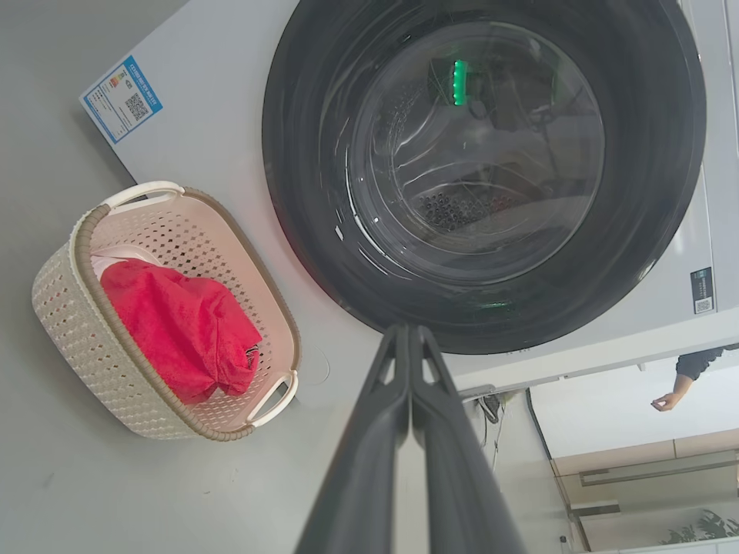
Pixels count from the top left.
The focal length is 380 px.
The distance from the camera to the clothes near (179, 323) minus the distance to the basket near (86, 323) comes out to 50 mm.
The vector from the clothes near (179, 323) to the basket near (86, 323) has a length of 67 mm.
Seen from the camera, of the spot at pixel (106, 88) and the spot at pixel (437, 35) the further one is the spot at pixel (106, 88).
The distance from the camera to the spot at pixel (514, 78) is 351 mm.
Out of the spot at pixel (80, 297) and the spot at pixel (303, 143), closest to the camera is the spot at pixel (80, 297).
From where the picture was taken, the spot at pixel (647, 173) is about 327 mm away.
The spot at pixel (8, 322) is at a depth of 309 mm.
